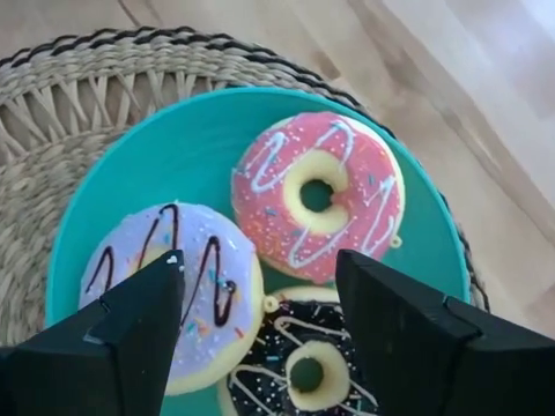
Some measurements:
<question>Is the gripper going to be short of the green plate at column 154, row 173 even after moving 0.19 m in the direction it points? True or false?</question>
<answer>False.</answer>
<question>If I want the fingers aimed exactly at the green plate at column 154, row 173, how do I shift them without going forward (m)?</question>
<answer>Left by 0.050 m; up by 0.005 m.</answer>
